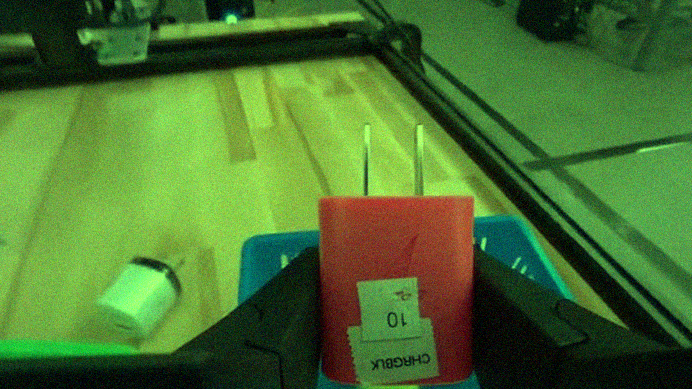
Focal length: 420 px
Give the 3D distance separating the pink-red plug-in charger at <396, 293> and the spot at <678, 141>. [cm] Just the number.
252.4
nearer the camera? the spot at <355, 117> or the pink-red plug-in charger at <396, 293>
pink-red plug-in charger at <396, 293>
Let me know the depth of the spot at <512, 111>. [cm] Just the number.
219.4
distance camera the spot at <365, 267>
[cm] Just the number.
8.4
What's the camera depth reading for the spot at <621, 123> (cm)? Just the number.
211.3
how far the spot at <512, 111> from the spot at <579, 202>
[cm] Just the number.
74.0
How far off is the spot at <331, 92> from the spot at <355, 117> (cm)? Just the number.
6.3
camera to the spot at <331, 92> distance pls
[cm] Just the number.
47.5
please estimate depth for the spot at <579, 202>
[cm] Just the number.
162.6
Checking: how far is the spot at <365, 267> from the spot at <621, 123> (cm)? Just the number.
251.1
